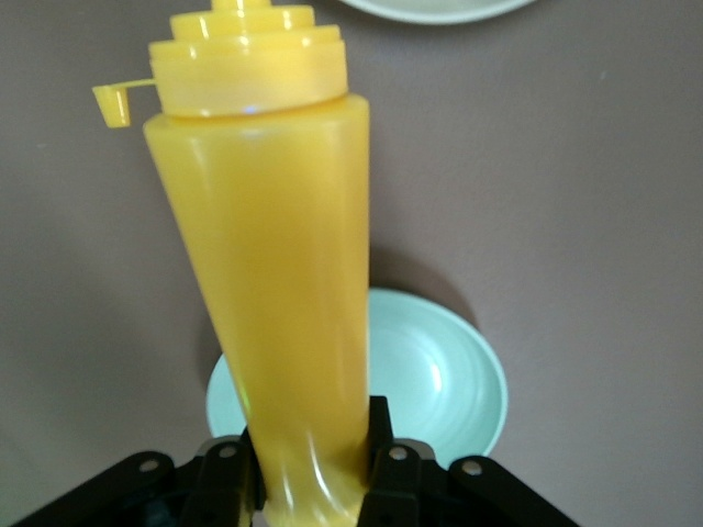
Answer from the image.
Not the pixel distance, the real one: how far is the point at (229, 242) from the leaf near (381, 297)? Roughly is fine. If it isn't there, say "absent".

absent

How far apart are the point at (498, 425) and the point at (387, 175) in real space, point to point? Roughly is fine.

185 mm.

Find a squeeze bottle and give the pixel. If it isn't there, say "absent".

(269, 276)

